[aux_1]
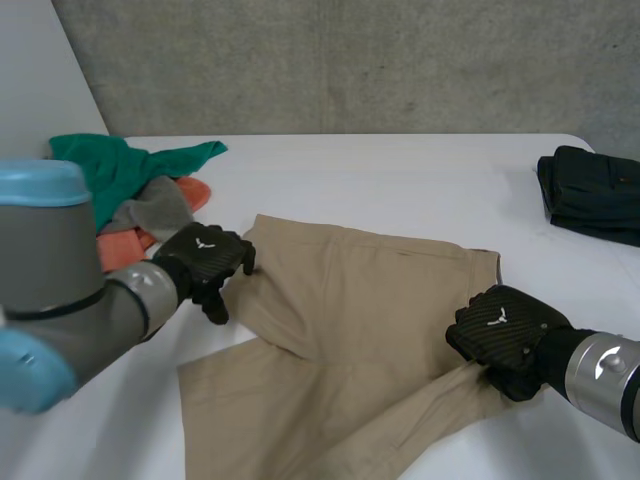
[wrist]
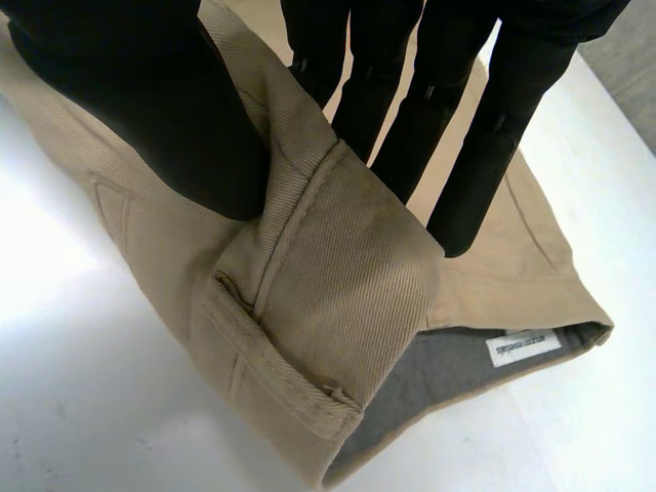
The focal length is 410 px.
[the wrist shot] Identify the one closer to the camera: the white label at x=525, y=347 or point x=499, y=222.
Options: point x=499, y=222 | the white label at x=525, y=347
the white label at x=525, y=347
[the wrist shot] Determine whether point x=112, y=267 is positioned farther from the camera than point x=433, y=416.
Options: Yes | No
No
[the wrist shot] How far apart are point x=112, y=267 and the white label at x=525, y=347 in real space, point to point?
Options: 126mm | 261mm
261mm
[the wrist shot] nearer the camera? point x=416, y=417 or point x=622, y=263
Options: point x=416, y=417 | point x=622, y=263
point x=416, y=417
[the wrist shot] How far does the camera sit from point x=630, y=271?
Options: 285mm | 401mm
401mm
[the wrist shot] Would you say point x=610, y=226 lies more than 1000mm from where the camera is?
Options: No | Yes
No
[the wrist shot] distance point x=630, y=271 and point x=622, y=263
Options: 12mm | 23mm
12mm
